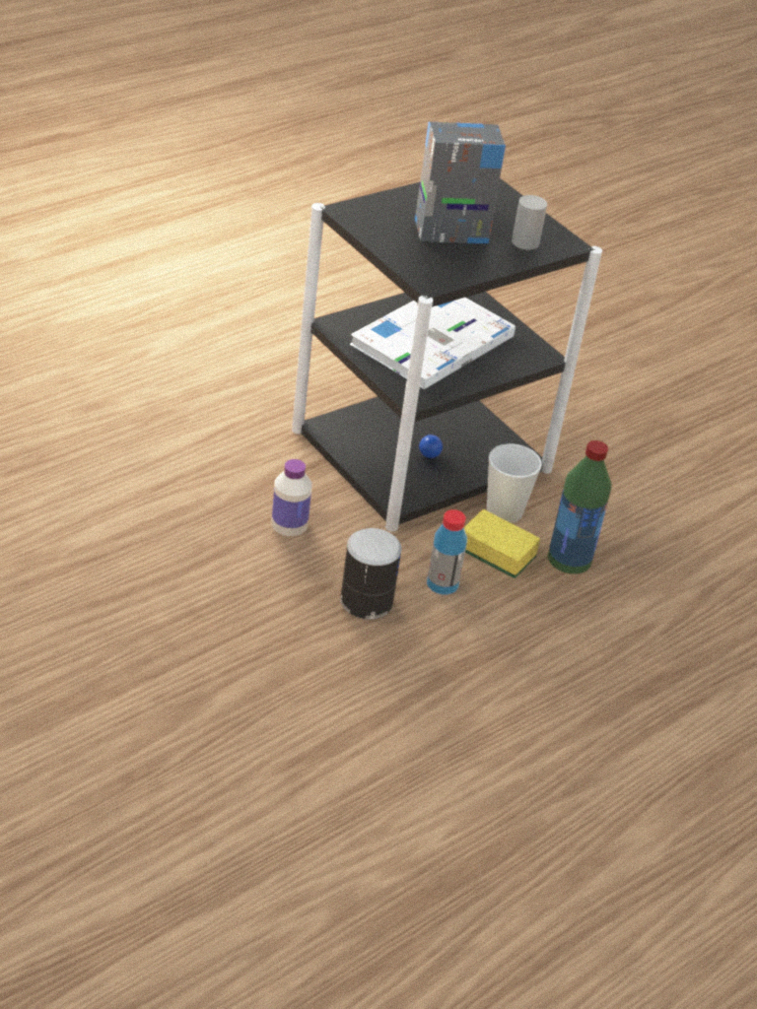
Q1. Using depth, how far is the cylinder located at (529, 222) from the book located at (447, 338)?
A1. ~0.23 metres.

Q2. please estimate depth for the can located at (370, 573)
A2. ~2.12 metres.

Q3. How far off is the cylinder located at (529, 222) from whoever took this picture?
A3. ~2.18 metres.

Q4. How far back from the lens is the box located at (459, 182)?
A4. ~2.14 metres.

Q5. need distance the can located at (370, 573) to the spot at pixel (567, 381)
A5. ~0.47 metres.

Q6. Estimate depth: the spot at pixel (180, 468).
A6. ~2.39 metres.

